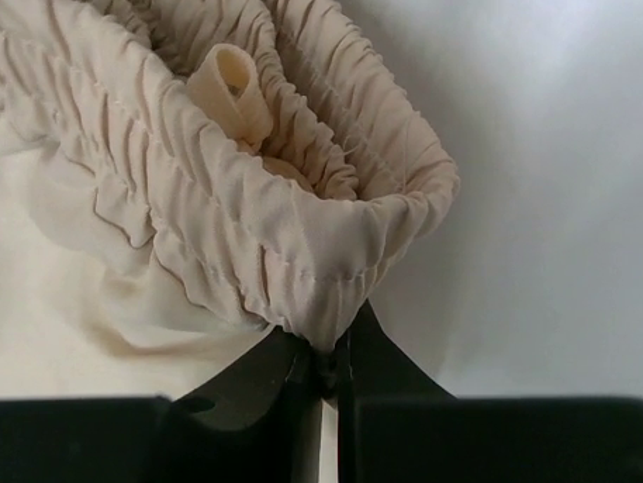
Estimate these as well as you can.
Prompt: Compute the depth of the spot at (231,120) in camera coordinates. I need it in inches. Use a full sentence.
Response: Seen from the camera, the spot at (231,120) lies at a depth of 5.1 inches.

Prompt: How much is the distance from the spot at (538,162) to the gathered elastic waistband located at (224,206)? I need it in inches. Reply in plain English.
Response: Straight-line distance, the spot at (538,162) to the gathered elastic waistband located at (224,206): 3.0 inches.

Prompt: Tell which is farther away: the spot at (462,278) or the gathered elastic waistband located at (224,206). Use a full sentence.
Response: Between the spot at (462,278) and the gathered elastic waistband located at (224,206), the greater distance from the camera belongs to the spot at (462,278).

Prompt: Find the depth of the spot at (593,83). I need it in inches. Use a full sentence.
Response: In camera coordinates, the spot at (593,83) has a depth of 4.6 inches.

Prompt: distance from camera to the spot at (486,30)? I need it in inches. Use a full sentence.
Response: Along the camera's viewing axis, the spot at (486,30) is 4.9 inches out.

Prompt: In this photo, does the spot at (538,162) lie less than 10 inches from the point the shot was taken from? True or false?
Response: true

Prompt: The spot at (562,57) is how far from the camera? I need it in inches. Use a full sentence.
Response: Seen from the camera, the spot at (562,57) lies at a depth of 4.7 inches.

